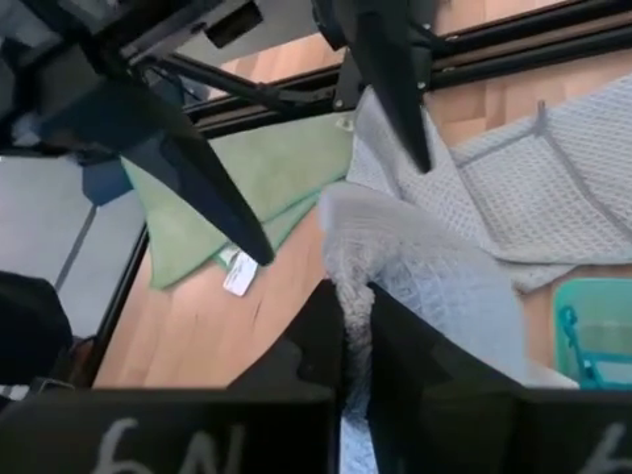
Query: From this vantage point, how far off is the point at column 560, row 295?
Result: 11.5in.
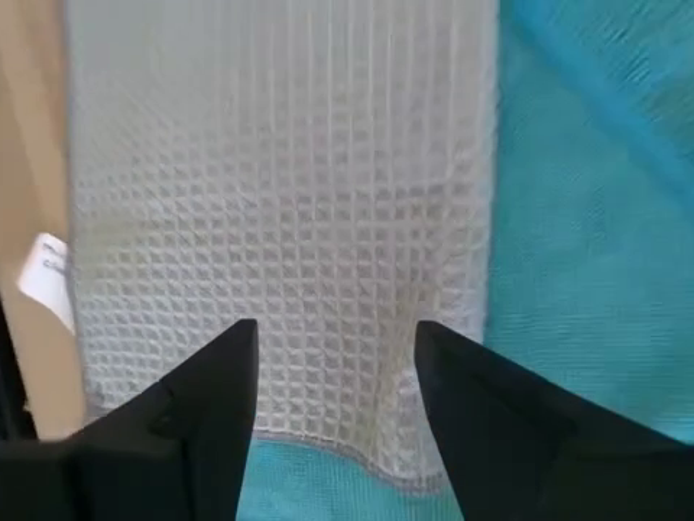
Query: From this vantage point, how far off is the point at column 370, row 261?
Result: 6.8in.
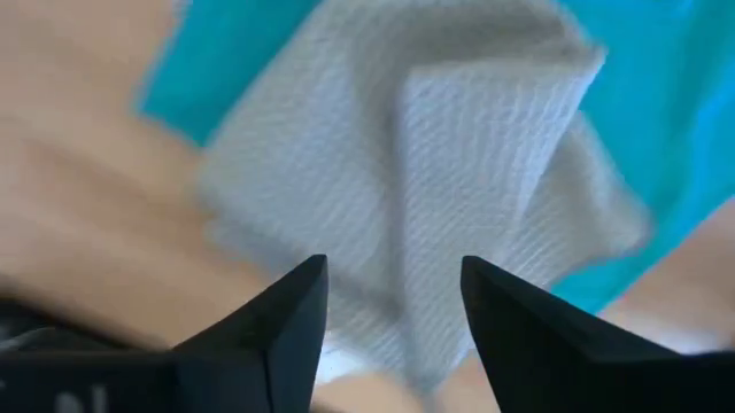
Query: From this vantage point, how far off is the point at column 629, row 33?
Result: 7.3in.
